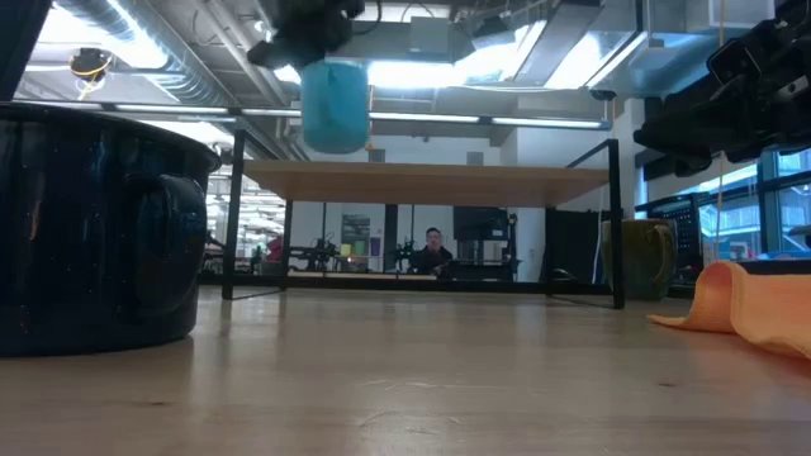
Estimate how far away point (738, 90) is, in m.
0.342
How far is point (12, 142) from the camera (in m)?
0.414
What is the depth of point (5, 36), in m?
0.396
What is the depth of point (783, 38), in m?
0.341
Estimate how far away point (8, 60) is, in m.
0.395
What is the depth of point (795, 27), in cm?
34.1
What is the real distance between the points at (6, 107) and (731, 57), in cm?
70.3
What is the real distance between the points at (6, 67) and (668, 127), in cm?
61.8
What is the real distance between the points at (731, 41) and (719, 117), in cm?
7.6
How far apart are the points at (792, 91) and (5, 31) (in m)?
0.682
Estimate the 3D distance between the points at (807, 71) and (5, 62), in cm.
67.2
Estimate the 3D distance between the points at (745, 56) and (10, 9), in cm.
68.7
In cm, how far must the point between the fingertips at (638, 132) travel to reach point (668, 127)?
2.5
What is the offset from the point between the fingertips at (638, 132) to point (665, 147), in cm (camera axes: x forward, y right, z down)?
0.6, 3.0, 1.3
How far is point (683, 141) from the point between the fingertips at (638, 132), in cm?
3.7
